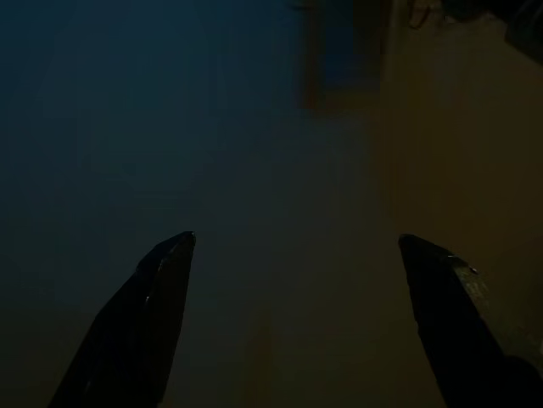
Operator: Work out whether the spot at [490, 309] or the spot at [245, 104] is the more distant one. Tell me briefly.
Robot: The spot at [245, 104].
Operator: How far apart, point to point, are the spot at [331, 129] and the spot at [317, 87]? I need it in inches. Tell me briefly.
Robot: Roughly 1.3 inches.
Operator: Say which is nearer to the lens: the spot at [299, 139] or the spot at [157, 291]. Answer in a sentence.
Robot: It looks like the spot at [157, 291] is nearer.
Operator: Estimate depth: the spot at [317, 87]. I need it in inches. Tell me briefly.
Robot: About 9.9 inches.
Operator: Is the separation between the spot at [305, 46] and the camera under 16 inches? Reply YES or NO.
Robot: YES
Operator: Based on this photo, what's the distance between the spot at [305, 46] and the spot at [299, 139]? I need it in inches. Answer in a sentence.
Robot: I'd say 2.6 inches.
